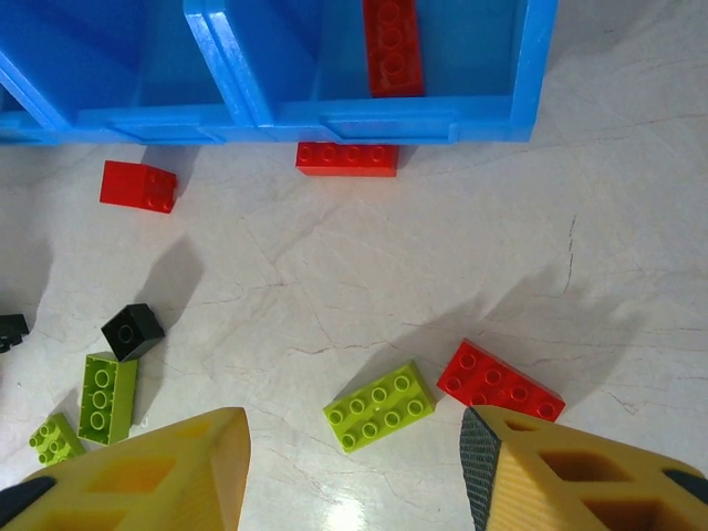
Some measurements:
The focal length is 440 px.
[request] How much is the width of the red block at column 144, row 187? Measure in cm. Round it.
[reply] 3
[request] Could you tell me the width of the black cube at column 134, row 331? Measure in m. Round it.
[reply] 0.04
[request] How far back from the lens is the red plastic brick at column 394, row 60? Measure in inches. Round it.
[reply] 10
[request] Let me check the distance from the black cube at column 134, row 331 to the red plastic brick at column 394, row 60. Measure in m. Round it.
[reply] 0.26
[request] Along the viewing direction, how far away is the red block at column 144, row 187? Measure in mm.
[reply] 307
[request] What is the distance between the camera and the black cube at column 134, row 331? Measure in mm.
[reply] 314
